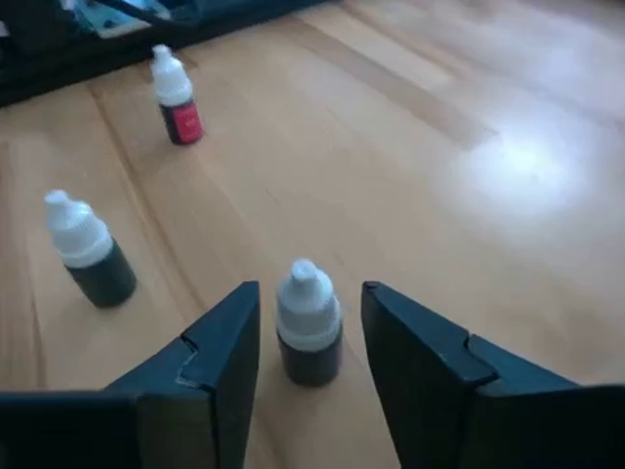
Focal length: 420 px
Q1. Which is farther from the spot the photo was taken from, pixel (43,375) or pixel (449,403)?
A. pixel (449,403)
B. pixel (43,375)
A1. B. pixel (43,375)

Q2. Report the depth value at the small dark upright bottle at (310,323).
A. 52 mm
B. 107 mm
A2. B. 107 mm

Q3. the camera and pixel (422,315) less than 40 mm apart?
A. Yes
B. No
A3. B. No

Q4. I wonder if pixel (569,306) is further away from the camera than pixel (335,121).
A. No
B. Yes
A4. A. No

